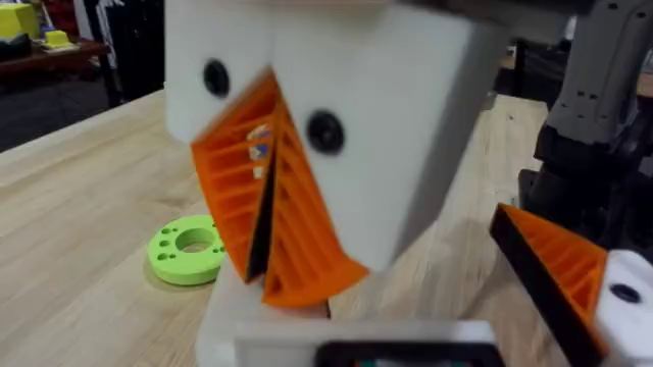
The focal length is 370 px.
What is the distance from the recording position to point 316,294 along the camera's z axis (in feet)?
0.416

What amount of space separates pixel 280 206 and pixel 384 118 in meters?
0.055

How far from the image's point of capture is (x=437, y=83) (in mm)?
74

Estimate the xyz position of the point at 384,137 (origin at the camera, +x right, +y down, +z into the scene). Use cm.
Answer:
(1.4, -1.1, 8.5)

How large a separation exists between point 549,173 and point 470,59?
438mm

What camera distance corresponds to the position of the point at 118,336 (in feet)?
0.999

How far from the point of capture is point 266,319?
12.4cm

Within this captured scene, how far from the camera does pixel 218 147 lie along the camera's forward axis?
13.9 cm

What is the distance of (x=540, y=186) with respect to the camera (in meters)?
0.455

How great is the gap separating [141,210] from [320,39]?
0.421m

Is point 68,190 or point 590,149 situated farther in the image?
point 68,190

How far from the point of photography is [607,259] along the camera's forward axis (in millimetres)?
180

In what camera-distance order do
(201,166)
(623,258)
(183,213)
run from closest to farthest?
(201,166) → (623,258) → (183,213)

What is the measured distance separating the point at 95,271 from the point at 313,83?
0.363m

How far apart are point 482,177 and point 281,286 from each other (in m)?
0.497

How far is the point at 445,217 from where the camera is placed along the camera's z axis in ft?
1.537

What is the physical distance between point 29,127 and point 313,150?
10.160 ft

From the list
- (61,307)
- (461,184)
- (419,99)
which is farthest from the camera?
(461,184)

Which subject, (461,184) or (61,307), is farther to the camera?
(461,184)

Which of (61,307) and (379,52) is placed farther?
(61,307)

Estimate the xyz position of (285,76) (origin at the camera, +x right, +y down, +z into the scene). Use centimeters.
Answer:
(-1.0, -2.9, 9.8)

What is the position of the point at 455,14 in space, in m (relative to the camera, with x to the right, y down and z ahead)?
(0.025, -0.033, 0.071)

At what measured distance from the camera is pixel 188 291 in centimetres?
34.7
